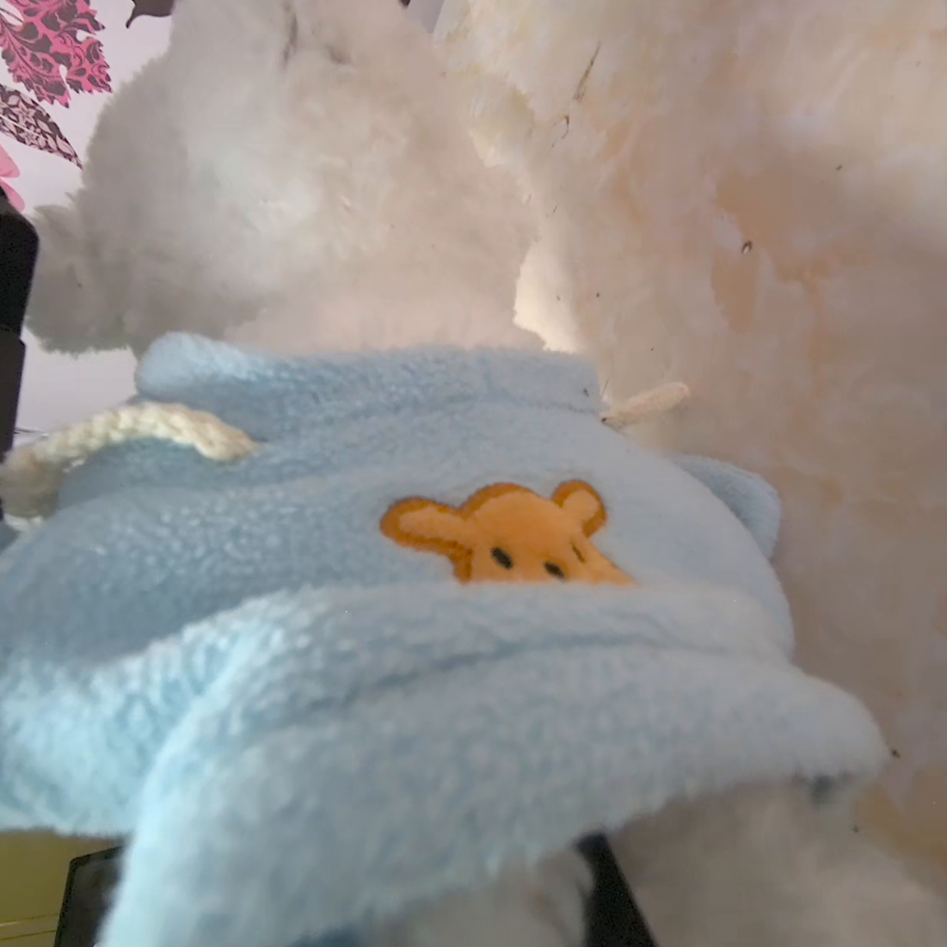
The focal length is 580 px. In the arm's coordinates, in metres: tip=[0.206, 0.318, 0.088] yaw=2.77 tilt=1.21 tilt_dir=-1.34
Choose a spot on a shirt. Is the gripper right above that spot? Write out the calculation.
Shirt: pixel (318, 656)
Spot straight below the gripper: (486, 799)
Offset right in the image ≈ 0.027 m, ignoring height (the point only appears left of the landing spot because of the viewpoint)
Offset up in the image ≈ 0.016 m
Image right, in the arm's axes = (cos(yaw), sin(yaw)) = (cos(2.77), sin(2.77)) = (-0.932, 0.363)
Image up, in the arm's axes = (-sin(yaw), cos(yaw)) = (-0.363, -0.932)
Move = offset right × image right + offset up × image up = 0.027 × (-0.932, 0.363) + 0.016 × (-0.363, -0.932) = (-0.031, -0.005) m
Target = tip + move = (0.206, 0.318) + (-0.031, -0.005) = (0.175, 0.313) m
Distance to move = √((-0.031)² + (-0.005)²) = 0.031 m
Lined up (within 0.02 m)? 0.031 ≥ 0.02, so no
